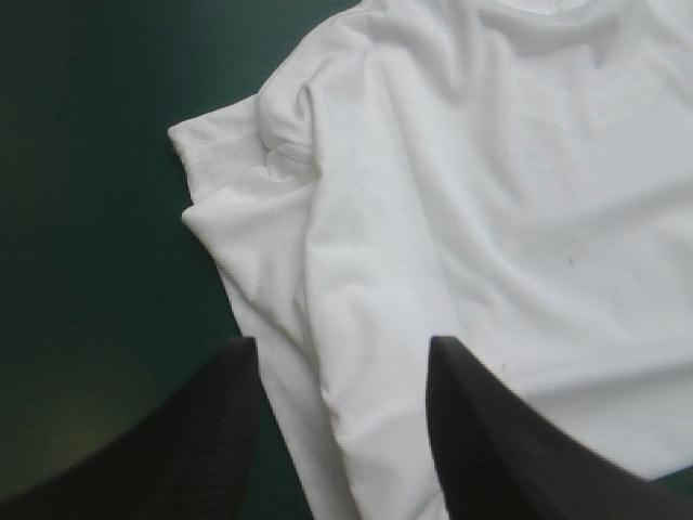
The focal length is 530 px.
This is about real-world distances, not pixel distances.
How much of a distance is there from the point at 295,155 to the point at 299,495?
186mm

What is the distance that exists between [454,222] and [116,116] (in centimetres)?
21.0

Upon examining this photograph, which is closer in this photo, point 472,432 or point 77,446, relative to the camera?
point 472,432

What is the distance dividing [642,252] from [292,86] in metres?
0.229

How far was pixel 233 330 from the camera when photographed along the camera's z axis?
302 millimetres

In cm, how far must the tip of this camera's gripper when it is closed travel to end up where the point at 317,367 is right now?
17.4

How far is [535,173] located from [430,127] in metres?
0.069

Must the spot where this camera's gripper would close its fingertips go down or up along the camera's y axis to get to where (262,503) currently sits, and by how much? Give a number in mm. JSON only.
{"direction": "down", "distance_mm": 113}

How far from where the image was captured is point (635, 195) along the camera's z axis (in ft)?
1.066

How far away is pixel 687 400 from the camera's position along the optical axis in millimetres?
306

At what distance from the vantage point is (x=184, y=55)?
0.329 metres

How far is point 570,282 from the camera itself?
12.35 inches

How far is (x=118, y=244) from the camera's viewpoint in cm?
30.7

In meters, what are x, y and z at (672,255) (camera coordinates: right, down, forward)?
(0.196, 0.013, 0.320)

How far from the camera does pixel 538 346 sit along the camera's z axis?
30.6 cm

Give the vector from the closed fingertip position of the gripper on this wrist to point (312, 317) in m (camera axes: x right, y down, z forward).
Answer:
(-0.017, 0.011, 0.151)

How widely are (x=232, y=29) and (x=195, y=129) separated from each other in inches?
2.76

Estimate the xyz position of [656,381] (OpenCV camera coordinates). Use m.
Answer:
(0.178, 0.084, 0.307)

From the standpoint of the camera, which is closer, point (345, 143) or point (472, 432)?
point (472, 432)

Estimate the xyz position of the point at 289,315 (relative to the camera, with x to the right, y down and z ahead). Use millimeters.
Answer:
(-28, 45, 290)

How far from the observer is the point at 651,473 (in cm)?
29.8

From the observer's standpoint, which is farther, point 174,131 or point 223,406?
point 174,131

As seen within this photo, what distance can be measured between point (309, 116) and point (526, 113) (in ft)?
0.438

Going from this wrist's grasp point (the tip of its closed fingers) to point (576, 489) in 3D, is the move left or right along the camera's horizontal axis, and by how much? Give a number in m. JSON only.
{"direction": "right", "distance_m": 0.026}

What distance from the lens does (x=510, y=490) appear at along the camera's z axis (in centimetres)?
6.9
